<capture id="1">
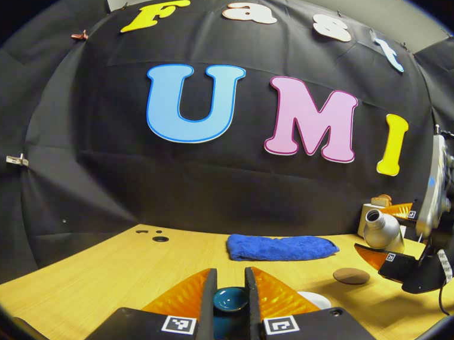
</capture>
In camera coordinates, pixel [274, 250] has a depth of 477 mm.
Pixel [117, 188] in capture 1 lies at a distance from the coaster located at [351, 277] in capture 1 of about 783 mm.
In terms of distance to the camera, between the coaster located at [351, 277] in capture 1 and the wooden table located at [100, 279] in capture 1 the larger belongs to the coaster.
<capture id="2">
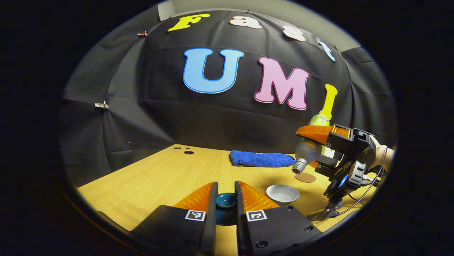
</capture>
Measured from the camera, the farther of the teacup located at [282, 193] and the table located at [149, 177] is the table.
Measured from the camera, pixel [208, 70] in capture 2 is 521 mm away.
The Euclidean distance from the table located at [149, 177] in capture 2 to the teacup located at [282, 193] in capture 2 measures 357 mm.
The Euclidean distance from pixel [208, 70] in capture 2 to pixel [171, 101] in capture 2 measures 278 mm.
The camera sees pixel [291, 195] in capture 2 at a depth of 182 mm.
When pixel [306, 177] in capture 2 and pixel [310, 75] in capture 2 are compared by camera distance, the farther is pixel [310, 75] in capture 2.
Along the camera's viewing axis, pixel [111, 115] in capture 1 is 568 mm out.
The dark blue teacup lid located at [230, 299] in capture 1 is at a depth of 93 mm.
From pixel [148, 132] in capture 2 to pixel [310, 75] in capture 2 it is 1149 mm.
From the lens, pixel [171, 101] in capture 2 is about 565 mm away.
